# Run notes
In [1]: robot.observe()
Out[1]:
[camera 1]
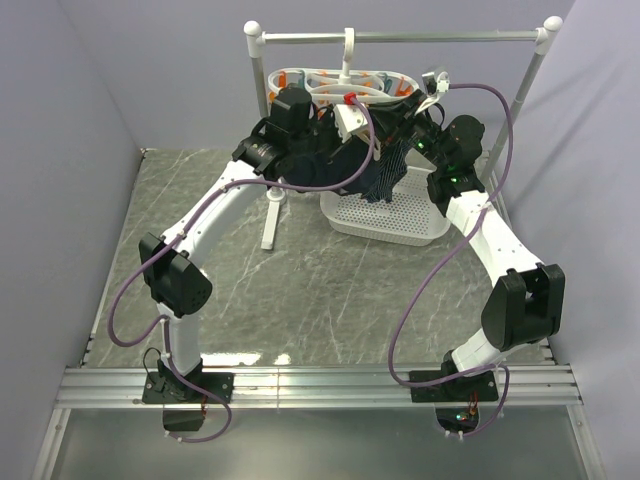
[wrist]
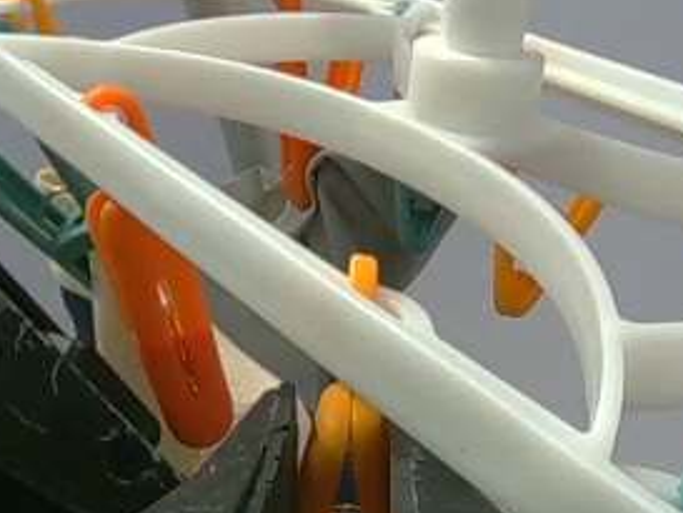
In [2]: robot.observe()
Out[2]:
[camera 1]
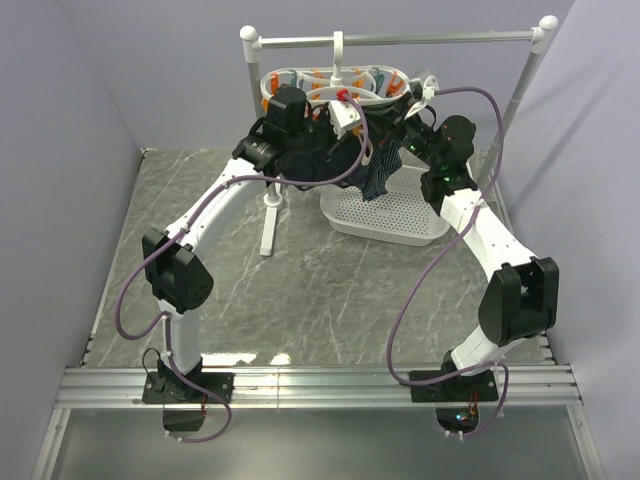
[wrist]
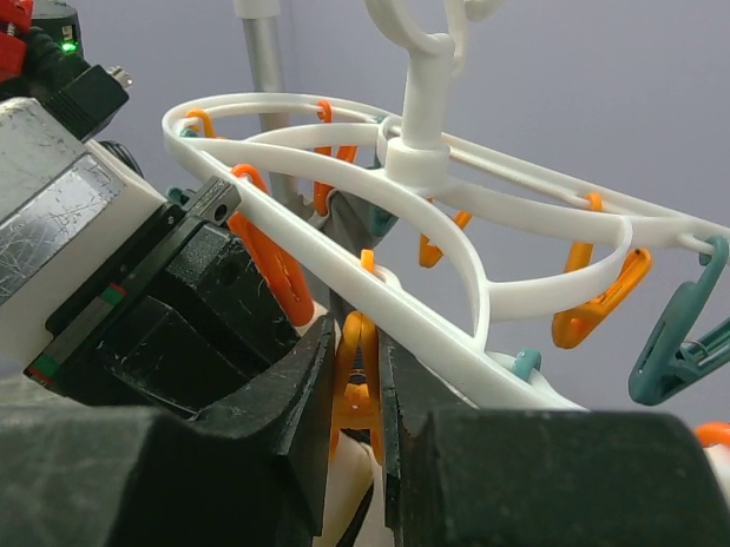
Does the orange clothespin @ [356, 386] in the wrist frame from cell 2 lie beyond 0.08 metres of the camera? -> Yes
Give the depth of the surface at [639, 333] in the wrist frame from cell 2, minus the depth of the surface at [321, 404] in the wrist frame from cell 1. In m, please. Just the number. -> 0.322
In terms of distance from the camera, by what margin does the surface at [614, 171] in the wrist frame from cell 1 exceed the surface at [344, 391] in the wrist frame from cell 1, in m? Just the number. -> 0.044
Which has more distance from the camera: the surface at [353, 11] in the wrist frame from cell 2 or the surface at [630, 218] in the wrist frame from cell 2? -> surface at [353, 11] in the wrist frame from cell 2
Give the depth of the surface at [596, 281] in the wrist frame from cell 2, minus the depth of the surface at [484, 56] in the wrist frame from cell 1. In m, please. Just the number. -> -0.032
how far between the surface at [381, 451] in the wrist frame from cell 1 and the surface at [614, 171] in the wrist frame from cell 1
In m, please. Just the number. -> 0.075
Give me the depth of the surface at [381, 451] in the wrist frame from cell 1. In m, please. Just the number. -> 0.125
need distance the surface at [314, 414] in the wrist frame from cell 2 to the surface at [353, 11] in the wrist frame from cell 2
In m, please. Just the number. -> 0.660
